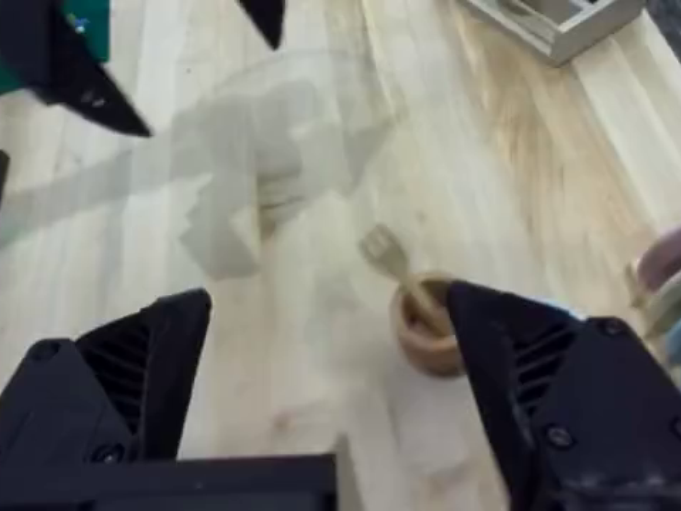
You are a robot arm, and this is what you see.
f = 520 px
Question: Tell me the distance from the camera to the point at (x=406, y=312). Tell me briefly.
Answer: About 364 mm from the camera.

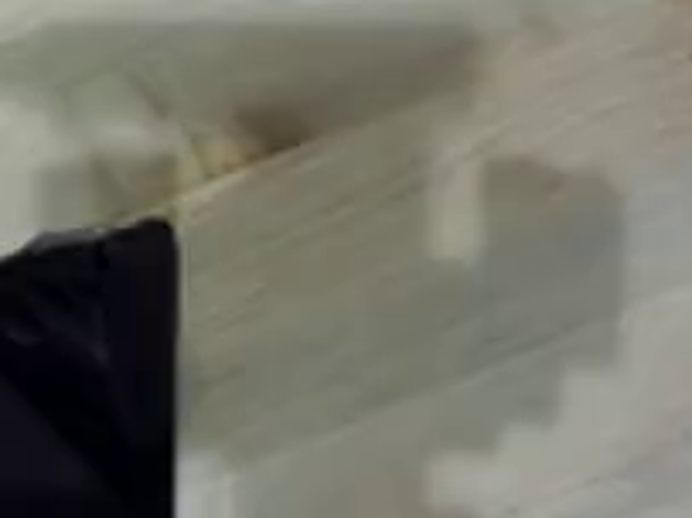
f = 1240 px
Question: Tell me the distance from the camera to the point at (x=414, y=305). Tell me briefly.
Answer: About 416 mm from the camera.

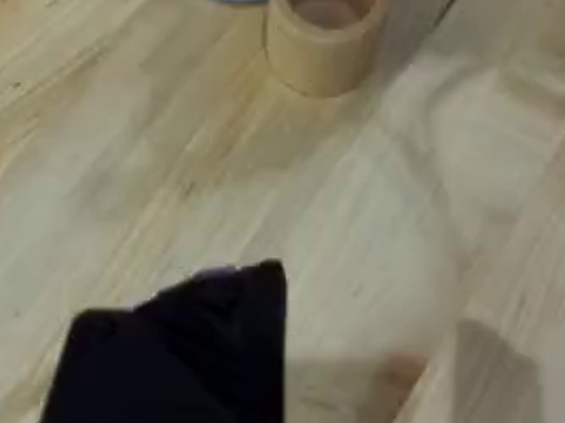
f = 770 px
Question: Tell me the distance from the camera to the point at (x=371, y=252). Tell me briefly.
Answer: About 382 mm from the camera.

